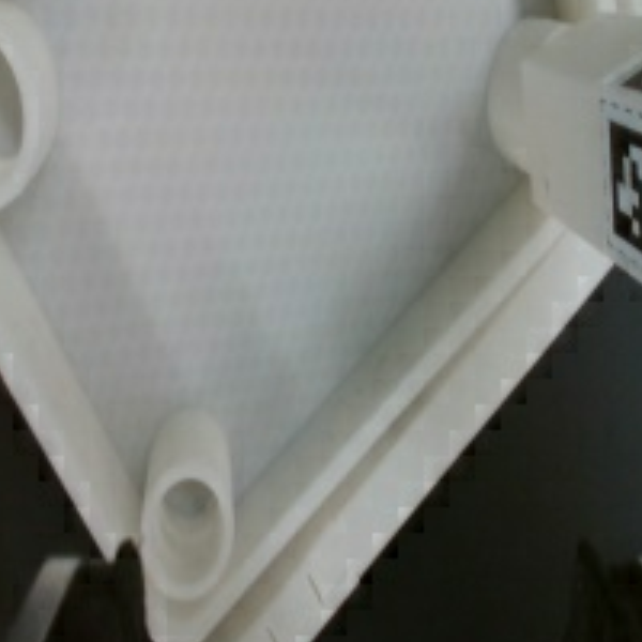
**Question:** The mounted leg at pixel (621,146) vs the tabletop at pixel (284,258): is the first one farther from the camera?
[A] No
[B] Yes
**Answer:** A

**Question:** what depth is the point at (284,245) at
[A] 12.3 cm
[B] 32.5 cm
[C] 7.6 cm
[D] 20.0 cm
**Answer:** D

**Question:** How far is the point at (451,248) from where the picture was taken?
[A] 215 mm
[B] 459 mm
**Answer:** A

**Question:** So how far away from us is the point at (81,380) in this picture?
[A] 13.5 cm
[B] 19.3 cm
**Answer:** B

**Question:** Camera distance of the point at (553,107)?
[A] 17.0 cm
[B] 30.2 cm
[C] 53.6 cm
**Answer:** A

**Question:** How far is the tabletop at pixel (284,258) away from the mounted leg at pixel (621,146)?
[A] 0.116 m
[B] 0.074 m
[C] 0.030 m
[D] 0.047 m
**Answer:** A

